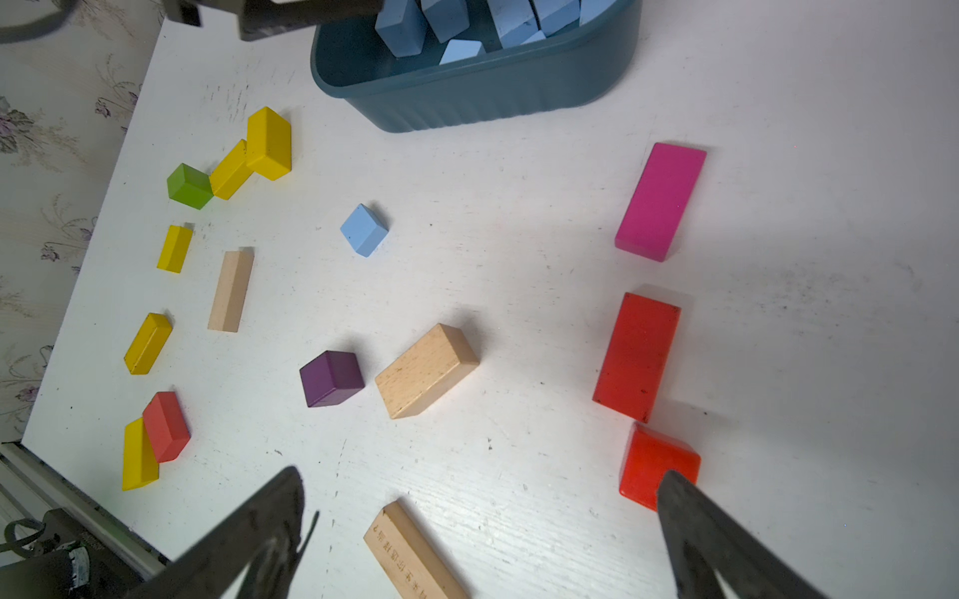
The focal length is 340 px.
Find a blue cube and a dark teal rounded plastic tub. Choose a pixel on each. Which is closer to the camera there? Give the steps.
Blue cube: pixel (364, 231), depth ≈ 27.3 cm
Dark teal rounded plastic tub: pixel (411, 94), depth ≈ 23.8 cm
Depths: 23.8 < 27.3
Closer to the camera: dark teal rounded plastic tub
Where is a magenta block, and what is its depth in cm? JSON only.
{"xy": [674, 165], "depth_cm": 19.2}
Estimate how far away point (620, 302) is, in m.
0.20
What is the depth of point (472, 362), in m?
0.22
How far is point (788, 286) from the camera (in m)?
0.17
